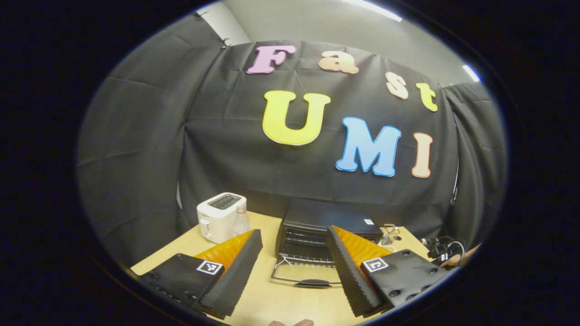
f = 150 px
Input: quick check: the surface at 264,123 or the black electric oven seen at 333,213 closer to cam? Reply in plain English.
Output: Depth-wise, of the surface at 264,123 and the black electric oven seen at 333,213, the nearer is the black electric oven seen at 333,213.
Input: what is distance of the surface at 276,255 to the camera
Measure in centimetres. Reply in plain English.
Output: Measured from the camera, the surface at 276,255 is 44.7 cm away.
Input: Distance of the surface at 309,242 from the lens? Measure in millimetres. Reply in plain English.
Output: From the lens, the surface at 309,242 is about 501 mm away.
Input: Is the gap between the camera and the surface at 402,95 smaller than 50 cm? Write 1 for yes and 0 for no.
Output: 0
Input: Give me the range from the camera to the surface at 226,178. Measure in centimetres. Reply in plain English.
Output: Measured from the camera, the surface at 226,178 is 78.6 cm away.
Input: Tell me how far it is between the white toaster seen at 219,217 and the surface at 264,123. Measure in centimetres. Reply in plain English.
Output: The distance of the white toaster seen at 219,217 from the surface at 264,123 is about 55.5 cm.
